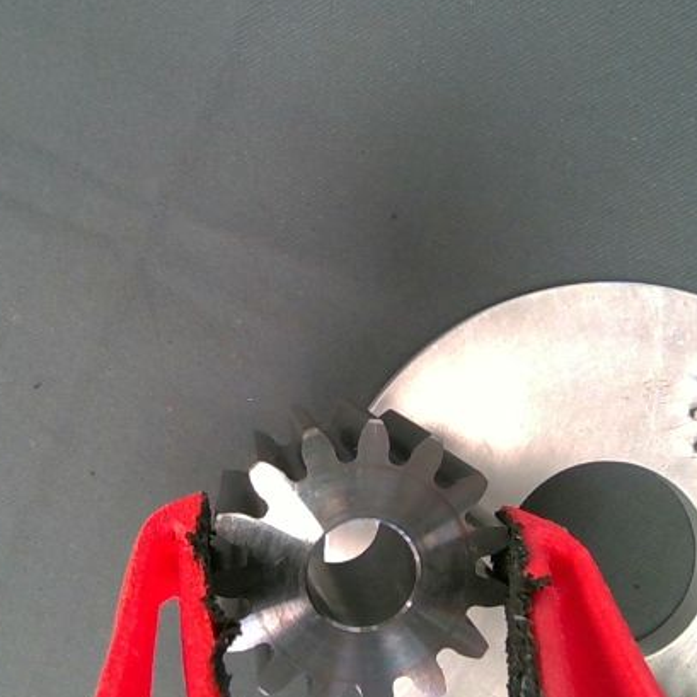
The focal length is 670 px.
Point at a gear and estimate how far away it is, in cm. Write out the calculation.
Position in the image: (351, 575)
Endpoints: (361, 411), (361, 692)
Span in the image = 692 - 411 = 281 px
Actual span ~ 3.8 cm
Depth = focal length * actual span / span in the image = 670 * 3.8 / 281 = 9.1 cm
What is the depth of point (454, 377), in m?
0.16
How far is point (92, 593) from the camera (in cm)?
17.3
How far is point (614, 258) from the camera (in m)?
0.16
